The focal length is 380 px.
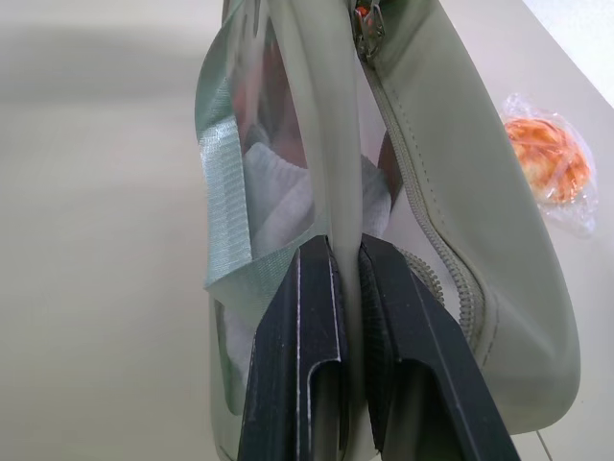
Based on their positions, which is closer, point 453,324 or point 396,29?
point 453,324

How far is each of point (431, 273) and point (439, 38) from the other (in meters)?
0.08

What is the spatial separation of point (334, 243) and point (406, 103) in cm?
5.9

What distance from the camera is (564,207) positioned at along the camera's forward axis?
37.8 centimetres

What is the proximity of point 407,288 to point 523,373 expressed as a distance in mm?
39

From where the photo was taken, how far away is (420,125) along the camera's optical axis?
0.372 feet

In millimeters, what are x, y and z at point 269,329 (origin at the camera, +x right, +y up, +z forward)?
(-6, -17, 65)

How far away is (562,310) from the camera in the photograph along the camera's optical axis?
0.09 m

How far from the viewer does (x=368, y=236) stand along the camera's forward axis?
86 millimetres

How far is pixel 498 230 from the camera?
99 mm

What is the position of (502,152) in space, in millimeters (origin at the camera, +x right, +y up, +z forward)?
(57, 22, 107)

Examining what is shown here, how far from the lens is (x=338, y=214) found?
0.09m

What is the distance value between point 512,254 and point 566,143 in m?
0.36

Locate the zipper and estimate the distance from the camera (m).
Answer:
(436, 246), 0.100 m

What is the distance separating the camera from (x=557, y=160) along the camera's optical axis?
361mm

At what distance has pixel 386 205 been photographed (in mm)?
118

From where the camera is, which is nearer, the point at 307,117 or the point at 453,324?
the point at 453,324

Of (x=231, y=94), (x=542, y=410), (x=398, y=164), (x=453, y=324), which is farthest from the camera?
(x=231, y=94)
